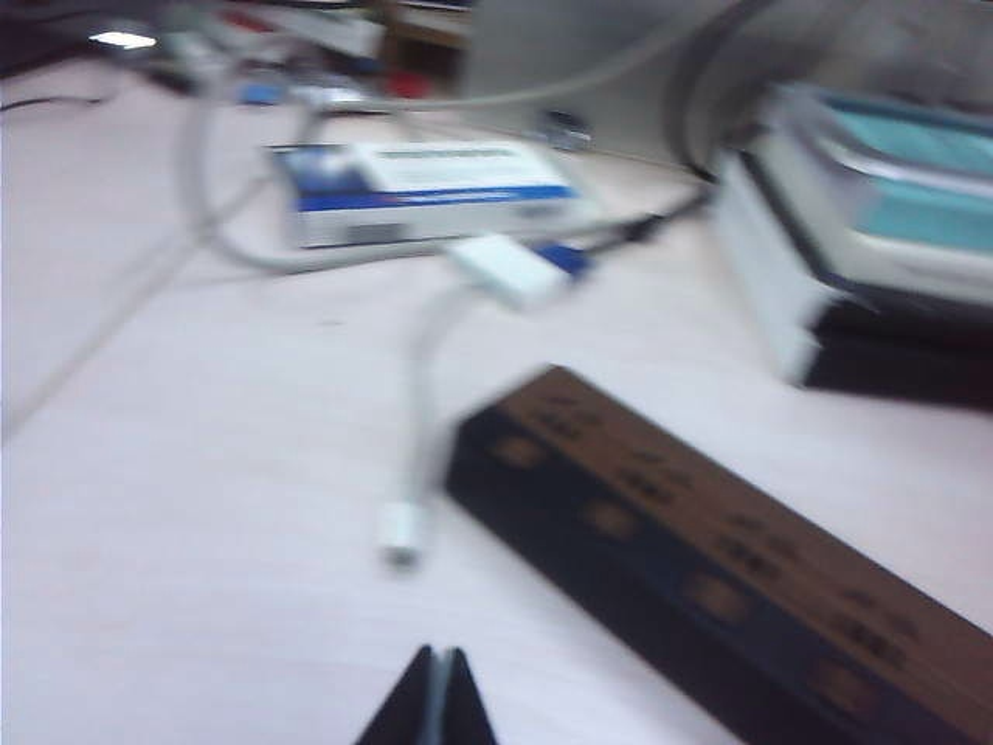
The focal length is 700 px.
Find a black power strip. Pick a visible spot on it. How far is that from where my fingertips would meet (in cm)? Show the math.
Where the fingertips would meet: at (440, 656), depth ≈ 9.5 cm
Black power strip: at (731, 598), depth ≈ 22.3 cm
Forward = object depth - fingertip depth = 22.3 - 9.5 = 12.8 cm
Right of the fingertips ≈ 7.9 cm
Down from the fingertips ≈ 3.3 cm
Straight-line distance = √(forward² + right² + down²) = √(12.8² + 7.9² + 3.3²) = 15.4 cm
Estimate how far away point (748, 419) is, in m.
0.349
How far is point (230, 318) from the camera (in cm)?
34.4
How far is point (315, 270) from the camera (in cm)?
39.1
